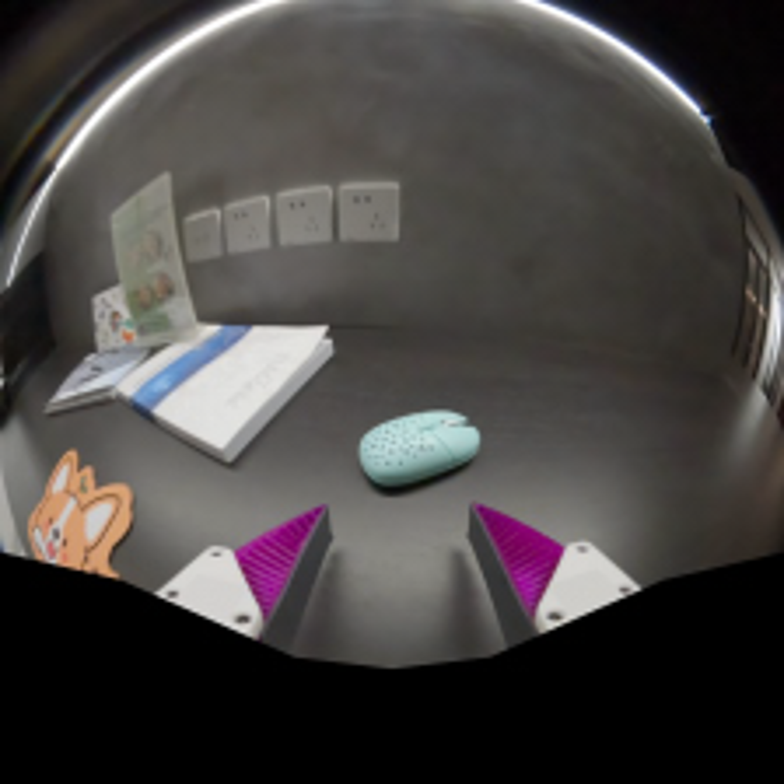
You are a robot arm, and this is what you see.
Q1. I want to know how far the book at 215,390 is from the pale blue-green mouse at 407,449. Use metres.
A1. about 0.235 m

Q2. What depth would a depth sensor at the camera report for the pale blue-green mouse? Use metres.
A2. about 0.236 m

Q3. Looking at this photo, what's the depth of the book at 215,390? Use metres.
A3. about 0.312 m

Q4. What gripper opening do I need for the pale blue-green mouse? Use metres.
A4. about 0.052 m

